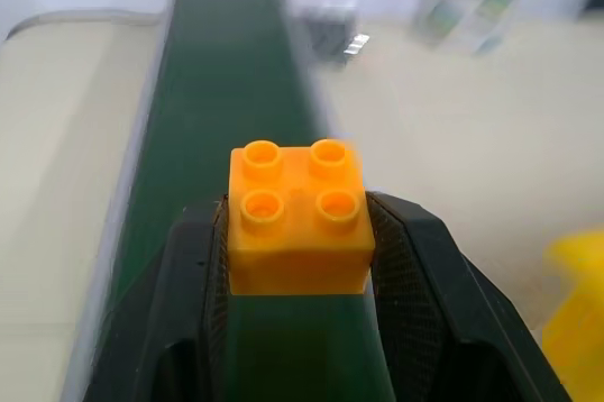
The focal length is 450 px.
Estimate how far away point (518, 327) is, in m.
0.06
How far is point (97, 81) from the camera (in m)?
0.38
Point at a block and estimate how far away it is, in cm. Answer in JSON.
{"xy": [301, 238], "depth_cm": 8.9}
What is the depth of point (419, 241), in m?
0.07
